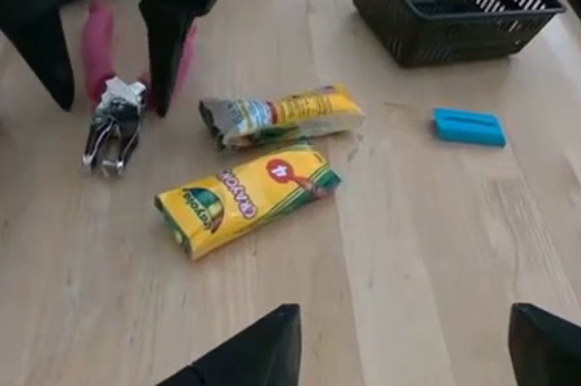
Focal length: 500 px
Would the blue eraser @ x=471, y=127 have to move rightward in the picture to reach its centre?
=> no
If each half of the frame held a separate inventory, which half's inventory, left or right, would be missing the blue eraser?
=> left
